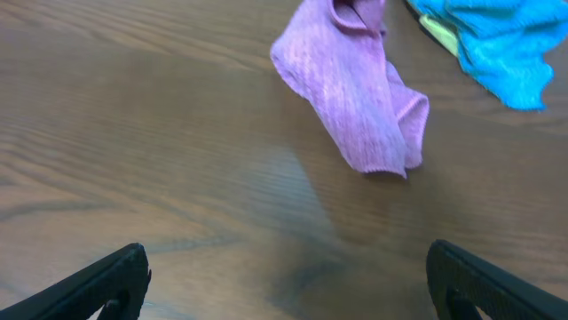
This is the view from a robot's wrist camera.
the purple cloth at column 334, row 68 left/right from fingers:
right: 4.2 centimeters
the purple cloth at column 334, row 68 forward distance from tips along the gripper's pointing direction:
17.5 centimeters
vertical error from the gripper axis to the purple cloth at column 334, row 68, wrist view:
up: 4.1 centimeters
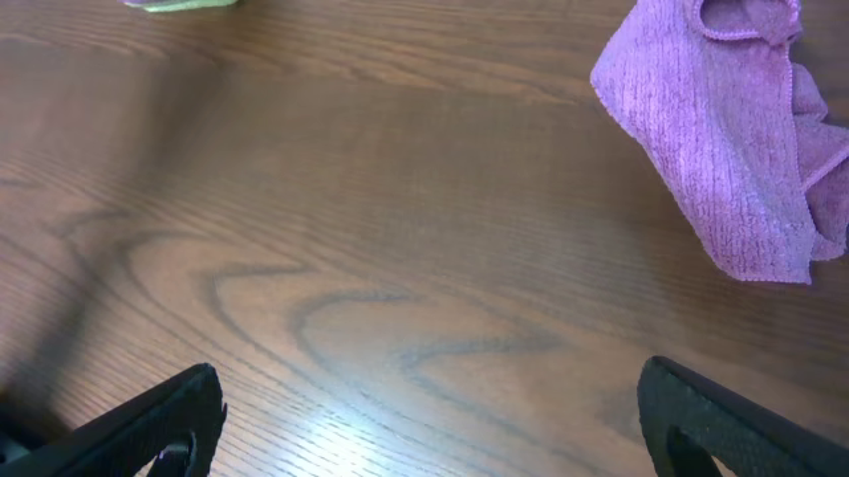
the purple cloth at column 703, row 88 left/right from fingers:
right: 16.4 centimeters
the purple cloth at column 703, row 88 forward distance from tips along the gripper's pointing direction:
19.2 centimeters
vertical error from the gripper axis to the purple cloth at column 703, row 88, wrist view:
up: 4.7 centimeters
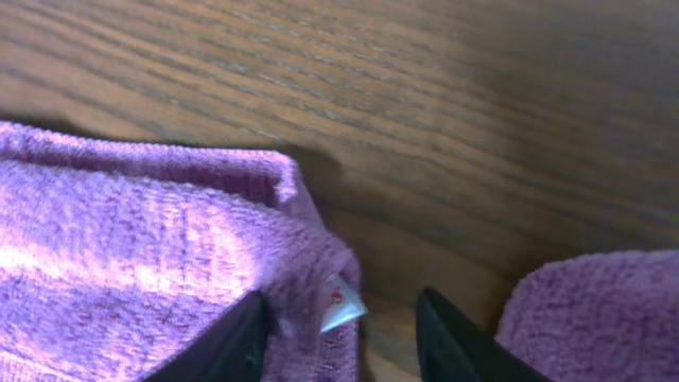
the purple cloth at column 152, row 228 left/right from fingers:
left: 5.5 centimeters
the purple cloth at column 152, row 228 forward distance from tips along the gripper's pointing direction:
1.6 centimeters
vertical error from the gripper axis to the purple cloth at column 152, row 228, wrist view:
up: 1.8 centimeters
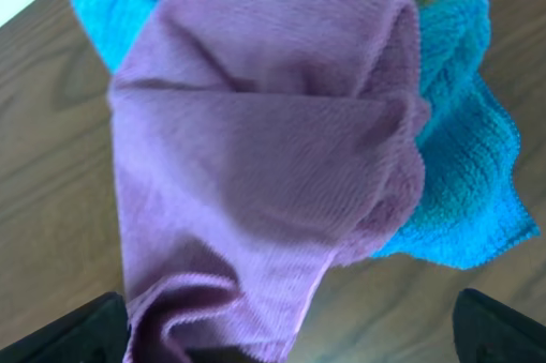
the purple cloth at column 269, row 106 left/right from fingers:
left: 0.6 centimeters
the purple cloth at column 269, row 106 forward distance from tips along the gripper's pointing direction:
5.8 centimeters
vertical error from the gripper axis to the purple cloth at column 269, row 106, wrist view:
up: 4.6 centimeters
